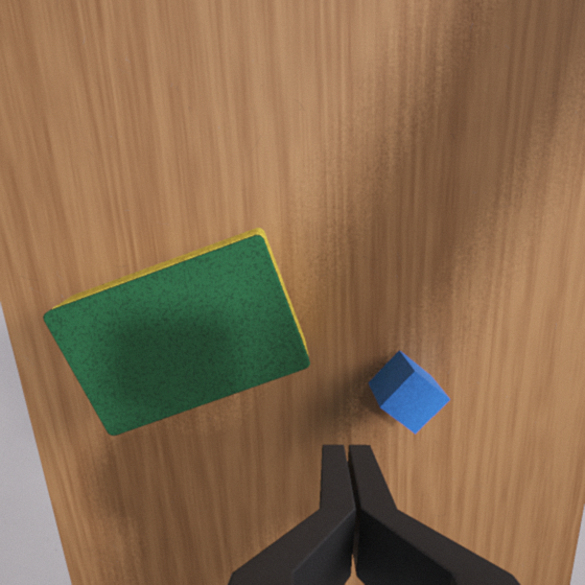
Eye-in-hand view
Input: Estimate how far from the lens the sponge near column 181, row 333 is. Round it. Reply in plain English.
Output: The sponge near column 181, row 333 has a depth from the camera of 19 centimetres.
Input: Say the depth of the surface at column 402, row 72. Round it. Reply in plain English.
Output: The surface at column 402, row 72 lies at roughly 20 centimetres from the camera.
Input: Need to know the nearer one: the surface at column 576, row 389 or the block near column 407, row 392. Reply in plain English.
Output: Measured from the camera, the closer of the surface at column 576, row 389 and the block near column 407, row 392 is the block near column 407, row 392.
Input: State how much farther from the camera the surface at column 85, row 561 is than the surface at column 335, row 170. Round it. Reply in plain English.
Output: Along the optical axis, the surface at column 85, row 561 is offset behind the surface at column 335, row 170 by 6 centimetres.
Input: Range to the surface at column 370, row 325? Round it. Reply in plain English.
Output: From the lens, the surface at column 370, row 325 is about 23 centimetres away.
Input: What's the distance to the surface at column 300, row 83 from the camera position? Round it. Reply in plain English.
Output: The surface at column 300, row 83 is at a depth of 20 centimetres.
